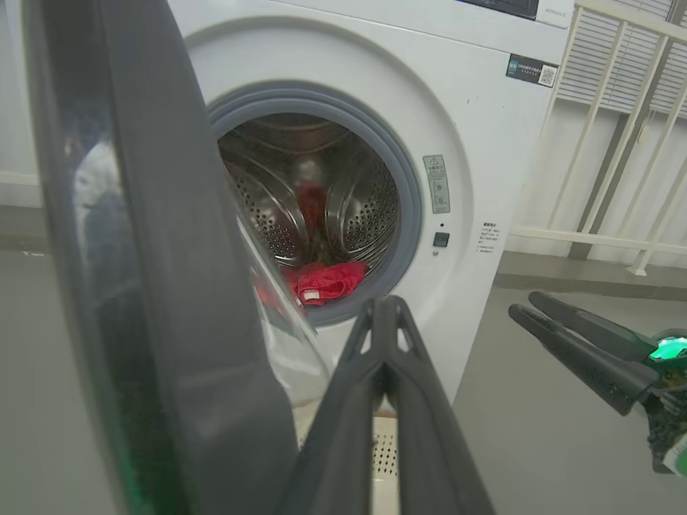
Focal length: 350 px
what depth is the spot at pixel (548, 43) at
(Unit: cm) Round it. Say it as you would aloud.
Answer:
Thirty-nine centimetres.
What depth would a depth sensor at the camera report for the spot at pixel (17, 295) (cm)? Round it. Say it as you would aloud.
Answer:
One hundred fifteen centimetres.
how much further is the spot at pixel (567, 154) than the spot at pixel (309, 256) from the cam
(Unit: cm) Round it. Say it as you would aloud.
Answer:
Fifty-five centimetres.
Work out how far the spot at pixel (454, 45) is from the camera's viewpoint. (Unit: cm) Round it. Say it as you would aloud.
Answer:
Thirty-nine centimetres.
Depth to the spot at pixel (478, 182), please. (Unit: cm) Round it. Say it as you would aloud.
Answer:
Forty-five centimetres.
